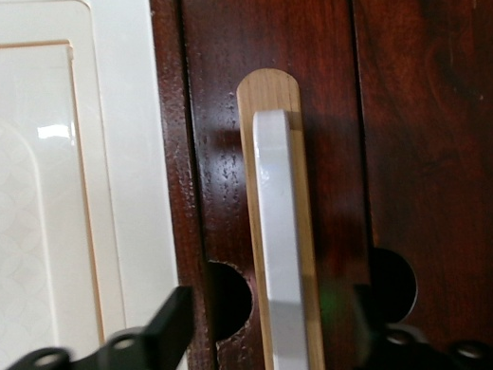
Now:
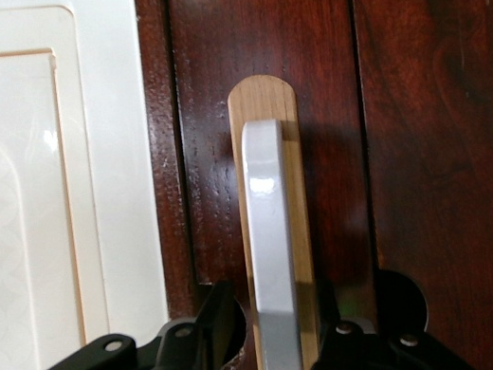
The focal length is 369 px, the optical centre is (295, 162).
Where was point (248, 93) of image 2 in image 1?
[256, 85]
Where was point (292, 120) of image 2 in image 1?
[296, 110]
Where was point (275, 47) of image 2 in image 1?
[281, 43]
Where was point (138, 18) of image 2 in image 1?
[153, 13]
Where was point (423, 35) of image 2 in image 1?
[416, 35]
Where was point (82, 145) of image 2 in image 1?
[98, 132]
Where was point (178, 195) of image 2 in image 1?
[189, 180]
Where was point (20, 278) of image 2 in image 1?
[38, 257]
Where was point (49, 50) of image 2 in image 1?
[67, 42]
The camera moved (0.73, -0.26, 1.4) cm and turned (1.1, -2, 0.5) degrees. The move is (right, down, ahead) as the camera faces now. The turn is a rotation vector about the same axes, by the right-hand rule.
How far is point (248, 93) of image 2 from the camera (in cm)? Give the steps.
Match in image 1: (256, 85)
Lens distortion: small
Corrected for the turn = (256, 85) rotated by (-1.1, 2, -0.5) degrees = (268, 93)
Shift in x = 268 − 248 = 20 px
Pixels from centre = 268 − 295 = -27 px
Depth = (focal length × move right − pixels from centre × move ahead) / shift = (369 × 0.73 − (-27) × 1.4) / 20 = (269.37 − (-37.8)) / 20 = 307.17 / 20 = 15.4 cm
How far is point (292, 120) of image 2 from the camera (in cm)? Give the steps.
Match in image 1: (296, 110)
Lens distortion: small
Corrected for the turn = (296, 110) rotated by (-1.1, 2, -0.5) degrees = (308, 117)
Shift in x = 308 − 292 = 16 px
Pixels from centre = 308 − 295 = 13 px
Depth = (focal length × move right − pixels from centre × move ahead) / shift = (369 × 0.73 − 13 × 1.4) / 16 = (269.37 − 18.2) / 16 = 251.17 / 16 = 15.7 cm
